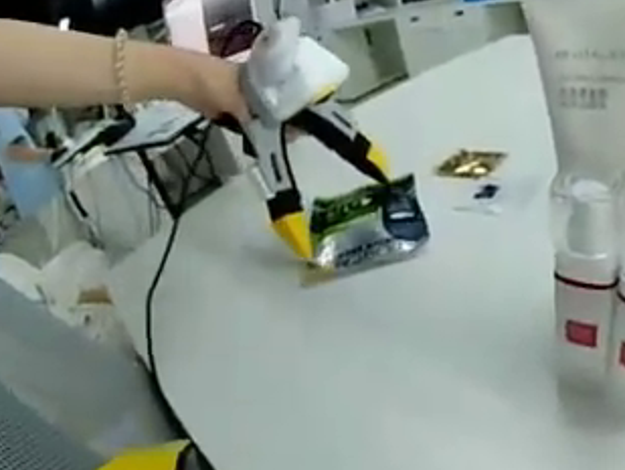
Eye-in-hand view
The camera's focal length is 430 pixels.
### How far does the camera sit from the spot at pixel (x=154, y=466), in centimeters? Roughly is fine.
9 centimeters from the camera.

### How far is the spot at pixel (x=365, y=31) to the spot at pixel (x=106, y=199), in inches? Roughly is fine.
Somewhere around 111 inches.

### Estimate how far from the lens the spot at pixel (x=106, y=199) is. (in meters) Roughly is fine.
Roughly 1.78 meters from the viewpoint.

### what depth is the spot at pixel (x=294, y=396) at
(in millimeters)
Roughly 270 millimeters.

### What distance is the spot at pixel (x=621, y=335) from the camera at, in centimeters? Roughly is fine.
Around 13 centimeters.

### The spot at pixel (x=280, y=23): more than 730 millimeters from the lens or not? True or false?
false

